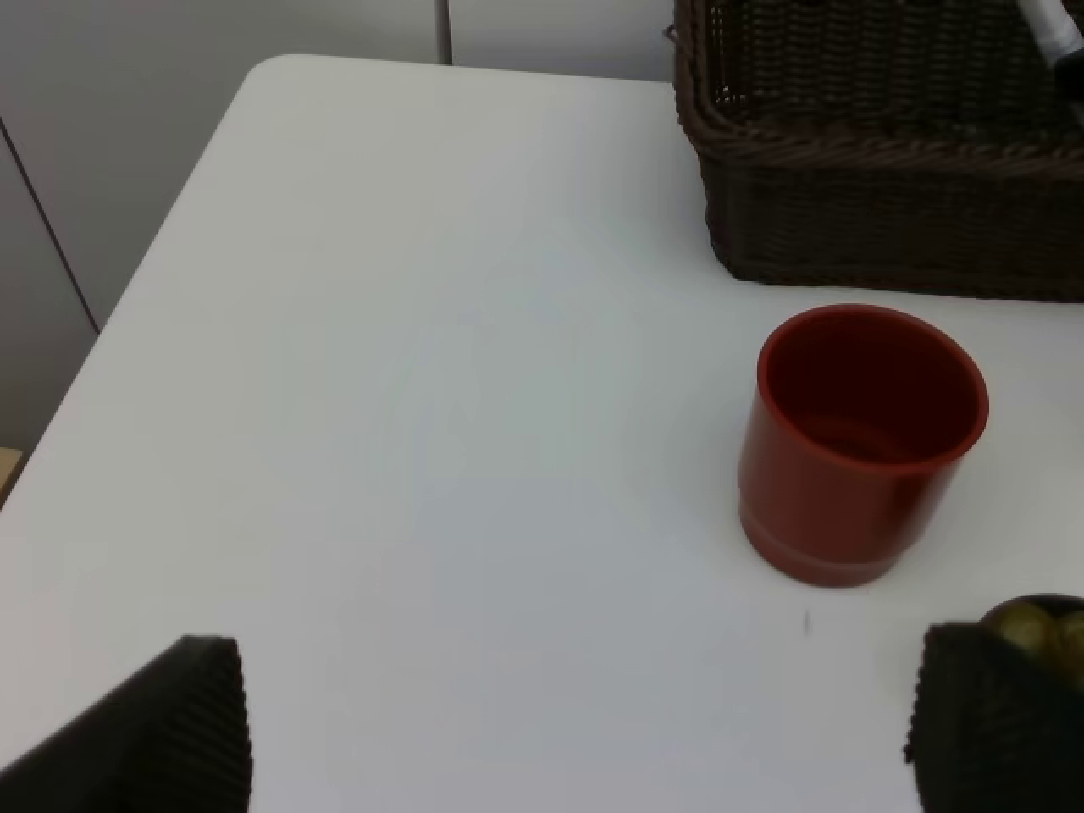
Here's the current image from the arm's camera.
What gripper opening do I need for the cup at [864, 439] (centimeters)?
Roughly 7.4 centimeters.
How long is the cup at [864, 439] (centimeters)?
Roughly 11.0 centimeters.
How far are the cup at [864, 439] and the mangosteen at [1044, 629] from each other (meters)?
Roughly 0.113 meters.
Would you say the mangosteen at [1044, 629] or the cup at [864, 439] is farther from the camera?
The cup.
